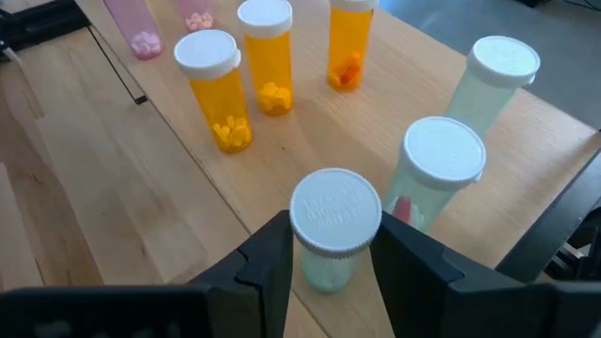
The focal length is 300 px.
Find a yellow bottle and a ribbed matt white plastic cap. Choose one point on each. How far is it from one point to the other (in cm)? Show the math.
Yellow bottle: pixel (208, 52), depth ≈ 12.5 cm
Ribbed matt white plastic cap: pixel (503, 60), depth ≈ 12.2 cm
Difference in the image plane ≈ 12.1 cm
Depth difference = 12.5 - 12.2 = 0.3 cm
Total distance = sqrt(difference in the image plane^2 + depth difference^2) = sqrt(12.1^2 + 0.3^2) = 12.1 cm
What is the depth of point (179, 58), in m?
0.124
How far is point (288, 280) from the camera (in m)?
0.092
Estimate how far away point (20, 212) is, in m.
0.313
